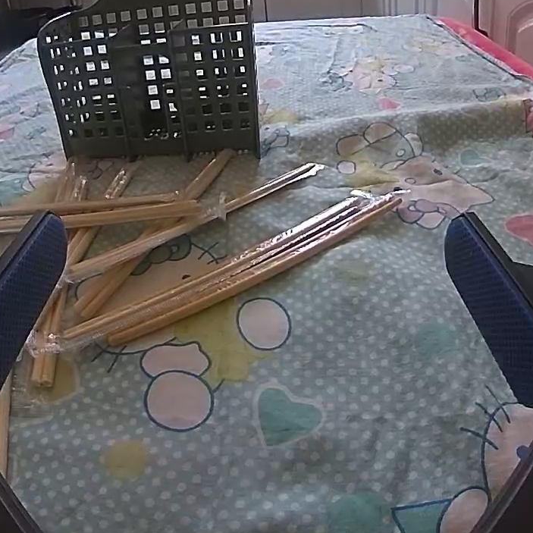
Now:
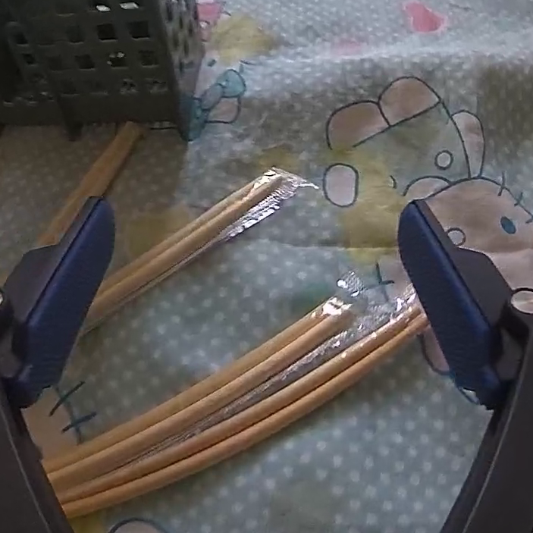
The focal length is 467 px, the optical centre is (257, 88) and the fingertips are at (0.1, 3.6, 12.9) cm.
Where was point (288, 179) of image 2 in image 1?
[319, 166]
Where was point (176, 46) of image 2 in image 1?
[257, 106]
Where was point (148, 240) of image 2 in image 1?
[246, 190]
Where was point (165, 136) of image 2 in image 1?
[246, 156]
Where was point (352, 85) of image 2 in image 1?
[348, 128]
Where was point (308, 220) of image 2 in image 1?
[331, 179]
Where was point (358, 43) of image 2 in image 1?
[350, 115]
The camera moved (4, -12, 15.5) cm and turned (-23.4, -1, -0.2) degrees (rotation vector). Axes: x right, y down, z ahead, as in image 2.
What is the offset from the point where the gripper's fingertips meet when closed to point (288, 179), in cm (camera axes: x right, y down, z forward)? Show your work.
Same point in image 1: (319, 166)
Lens distortion: small
Corrected for the turn = (319, 166) rotated by (23.4, 1, 0.2) degrees = (329, -28)
Parallax in y = -28 - 179 = -207 px
Pixels from centre = -28 - 88 = -116 px
Depth = (focal length * move down - pixels from centre * move ahead) / parallax = (467 * (-12) - (-116) * 15.5) / (-207) = (-5604 - (-1798)) / (-207) = -3806 / (-207) = 18.4 cm
Right of the camera = (x - centre x) * depth / focal length = (288 - 257) * 18.4 / 467 = 1.2 cm
Down from the camera = (y - centre y) * depth / focal length = (179 - 88) * 18.4 / 467 = 3.6 cm
From the fingertips = (right, down, depth) - fingertips = (1.2, 3.6, 18.4) - (0.1, 3.6, 12.9) = (1.1, 0.0, 5.5) cm
Between the fingers? no
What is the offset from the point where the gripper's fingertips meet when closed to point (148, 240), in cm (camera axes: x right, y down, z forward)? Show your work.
Same point in image 1: (246, 190)
Lens distortion: large, but it mostly cancels out here
Corrected for the turn = (246, 190) rotated by (23.4, 1, 0.2) degrees = (254, -3)
Parallax in y = -3 - 240 = -243 px
Pixels from centre = -3 - 88 = -91 px
Depth = (focal length * move down - pixels from centre * move ahead) / parallax = (467 * (-12) - (-91) * 15.5) / (-243) = (-5604 - (-1410.5)) / (-243) = -4193.5 / (-243) = 17.3 cm
Right of the camera ≈ -4.3 cm
Down from the camera ≈ 5.9 cm
From the fingertips = (right, down, depth) - fingertips = (-4.3, 5.9, 17.3) - (0.1, 3.6, 12.9) = (-4.4, 2.3, 4.4) cm
Between the fingers? no
